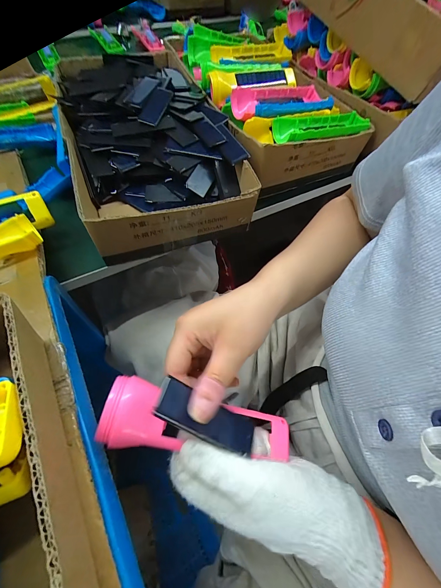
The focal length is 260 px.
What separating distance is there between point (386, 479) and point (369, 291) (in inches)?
4.87

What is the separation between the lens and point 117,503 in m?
0.184

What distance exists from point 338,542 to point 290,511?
3.4 centimetres

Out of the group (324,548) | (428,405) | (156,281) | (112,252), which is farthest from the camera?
(156,281)

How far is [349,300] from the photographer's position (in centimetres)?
19.6

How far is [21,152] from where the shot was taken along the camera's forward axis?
44.3 centimetres

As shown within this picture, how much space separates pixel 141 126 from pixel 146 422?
399 millimetres

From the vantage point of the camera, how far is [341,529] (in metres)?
0.165

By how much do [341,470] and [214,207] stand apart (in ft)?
1.063

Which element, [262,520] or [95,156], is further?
[95,156]

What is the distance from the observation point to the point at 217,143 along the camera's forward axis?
1.216ft

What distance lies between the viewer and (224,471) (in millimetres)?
176

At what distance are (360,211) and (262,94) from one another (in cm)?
27.9

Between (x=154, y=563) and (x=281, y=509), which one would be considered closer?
(x=281, y=509)

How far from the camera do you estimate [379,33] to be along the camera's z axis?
37.6cm

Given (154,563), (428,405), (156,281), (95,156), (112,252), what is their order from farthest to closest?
1. (154,563)
2. (156,281)
3. (95,156)
4. (112,252)
5. (428,405)

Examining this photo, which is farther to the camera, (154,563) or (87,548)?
(154,563)

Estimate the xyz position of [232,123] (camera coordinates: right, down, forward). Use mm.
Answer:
(19, -259, 390)

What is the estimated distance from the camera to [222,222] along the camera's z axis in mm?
341

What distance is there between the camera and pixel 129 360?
0.421 metres

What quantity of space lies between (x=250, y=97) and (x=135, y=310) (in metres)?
0.403

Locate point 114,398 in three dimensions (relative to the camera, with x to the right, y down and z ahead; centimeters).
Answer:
(-8.2, 8.1, 19.8)

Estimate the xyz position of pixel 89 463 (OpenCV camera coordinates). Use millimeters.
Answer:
(-96, 123, 187)
